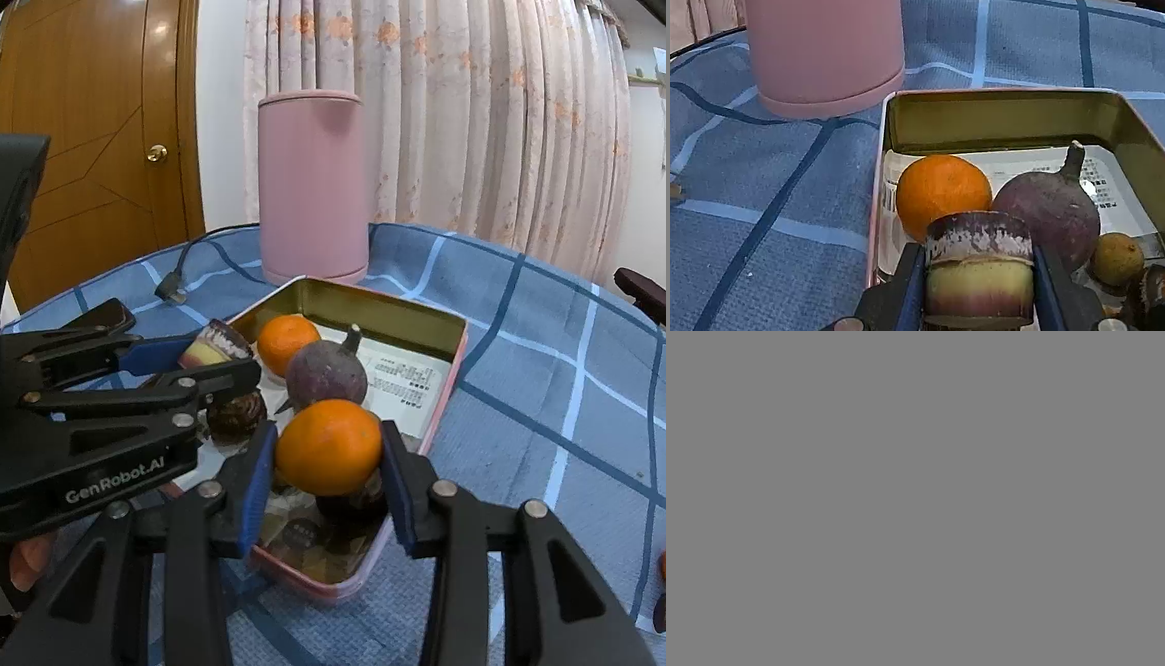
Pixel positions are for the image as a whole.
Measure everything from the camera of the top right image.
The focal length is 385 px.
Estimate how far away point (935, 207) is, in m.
0.167
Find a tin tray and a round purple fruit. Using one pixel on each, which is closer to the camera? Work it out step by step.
Tin tray: at (1003, 113), depth ≈ 24.0 cm
Round purple fruit: at (1051, 213), depth ≈ 15.4 cm
Comparison: 15.4 < 24.0
Closer to the camera: round purple fruit
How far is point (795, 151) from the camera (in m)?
0.244
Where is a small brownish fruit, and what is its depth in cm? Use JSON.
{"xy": [1116, 257], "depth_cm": 16.3}
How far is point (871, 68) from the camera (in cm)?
28.6
